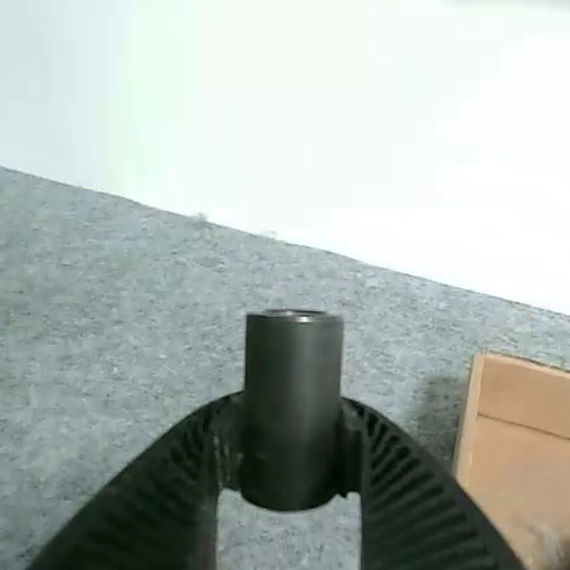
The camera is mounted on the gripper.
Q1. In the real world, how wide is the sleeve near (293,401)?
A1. 2.0cm

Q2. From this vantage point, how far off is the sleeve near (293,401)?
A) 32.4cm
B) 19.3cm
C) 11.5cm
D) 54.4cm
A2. C

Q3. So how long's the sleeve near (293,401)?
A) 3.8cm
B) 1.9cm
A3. A

